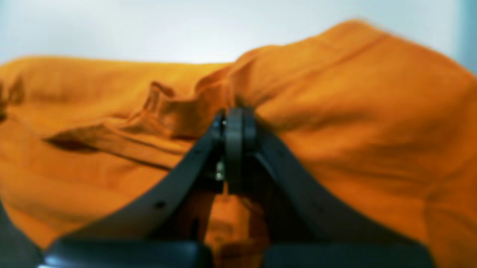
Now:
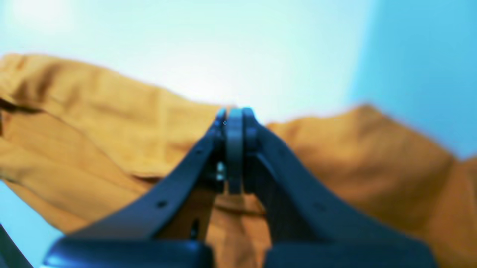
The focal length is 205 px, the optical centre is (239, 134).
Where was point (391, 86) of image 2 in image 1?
out of view
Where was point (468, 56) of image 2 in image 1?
out of view
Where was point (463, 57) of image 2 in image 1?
out of view
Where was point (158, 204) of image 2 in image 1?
on the gripper
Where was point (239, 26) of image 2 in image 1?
out of view
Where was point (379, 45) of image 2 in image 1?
out of view
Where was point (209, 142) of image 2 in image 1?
on the gripper
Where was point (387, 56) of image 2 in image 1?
out of view
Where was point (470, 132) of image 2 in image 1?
out of view
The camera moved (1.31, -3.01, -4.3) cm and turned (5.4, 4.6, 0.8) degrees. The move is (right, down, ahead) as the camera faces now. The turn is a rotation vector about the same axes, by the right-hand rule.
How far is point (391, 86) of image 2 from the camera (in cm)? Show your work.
Same point in image 1: out of view, so can't triangulate
Depth: about 14.3 cm
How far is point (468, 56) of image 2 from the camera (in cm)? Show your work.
Same point in image 1: out of view, so can't triangulate
Depth: about 13.2 cm
